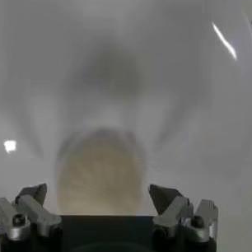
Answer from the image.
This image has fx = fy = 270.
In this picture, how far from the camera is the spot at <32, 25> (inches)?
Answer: Approx. 9.2 in
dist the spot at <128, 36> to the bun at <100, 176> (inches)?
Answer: Approx. 5.5 in
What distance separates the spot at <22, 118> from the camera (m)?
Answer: Approx. 0.245 m
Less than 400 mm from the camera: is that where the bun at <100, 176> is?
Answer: Yes
